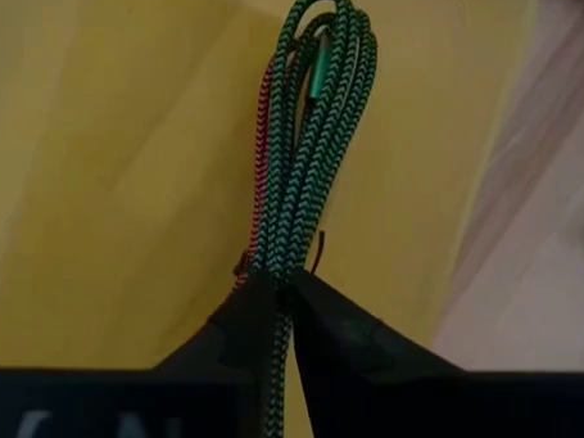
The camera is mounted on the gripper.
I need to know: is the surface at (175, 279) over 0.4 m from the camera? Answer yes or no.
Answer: no
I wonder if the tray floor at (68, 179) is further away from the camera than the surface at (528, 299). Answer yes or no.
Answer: no
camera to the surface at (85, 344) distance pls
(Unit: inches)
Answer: 5.5 in
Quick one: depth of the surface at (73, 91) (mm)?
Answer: 134 mm
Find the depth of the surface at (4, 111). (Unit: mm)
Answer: 128 mm
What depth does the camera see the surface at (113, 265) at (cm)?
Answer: 14.1 cm
